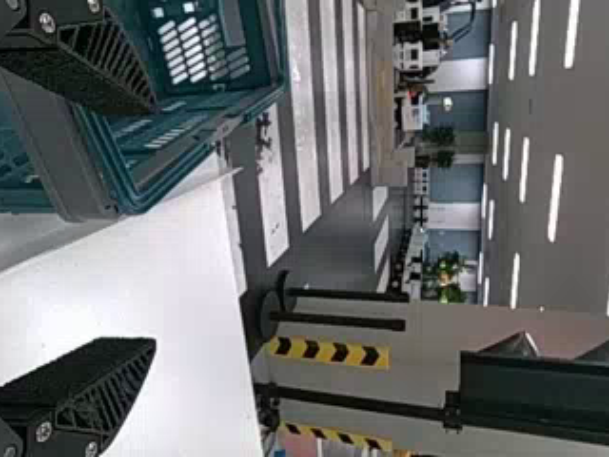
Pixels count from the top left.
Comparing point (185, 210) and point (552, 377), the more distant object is point (552, 377).
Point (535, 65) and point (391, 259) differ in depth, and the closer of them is point (535, 65).
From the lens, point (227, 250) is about 2 feet away.
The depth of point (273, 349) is 9 feet.
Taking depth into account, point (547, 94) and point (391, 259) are 16 feet apart.
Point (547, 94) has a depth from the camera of 21 feet.
